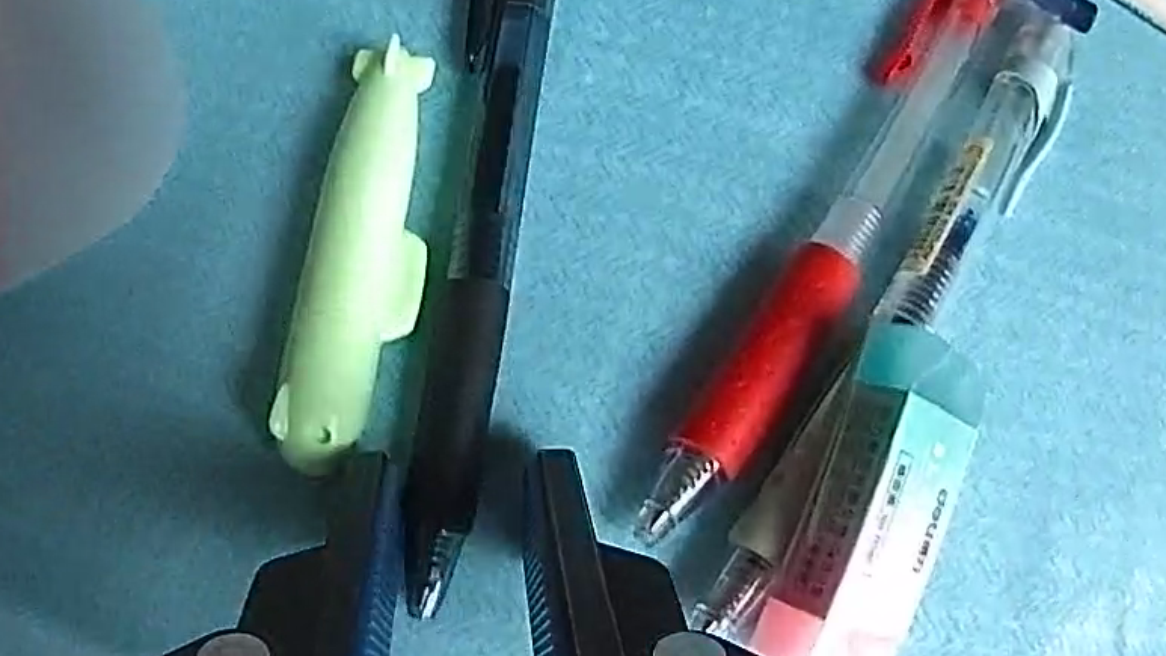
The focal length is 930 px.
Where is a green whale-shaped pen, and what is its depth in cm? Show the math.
Location: (356, 266)
Edges: (306, 244), (426, 272)
Size in the image = √((426 − 306)² + (272 − 244)²) = 123 px
Real size ≈ 1.8 cm
Depth = focal length × real size ÷ size in the image = 930 × 1.8 ÷ 123 = 13.6 cm
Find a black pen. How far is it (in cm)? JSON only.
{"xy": [494, 190], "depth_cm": 14.1}
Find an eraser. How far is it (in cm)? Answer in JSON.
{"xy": [883, 489], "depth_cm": 10.5}
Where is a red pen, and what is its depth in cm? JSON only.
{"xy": [810, 266], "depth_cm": 13.0}
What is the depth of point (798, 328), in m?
0.126
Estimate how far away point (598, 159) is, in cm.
14.9
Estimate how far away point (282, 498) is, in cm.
12.9
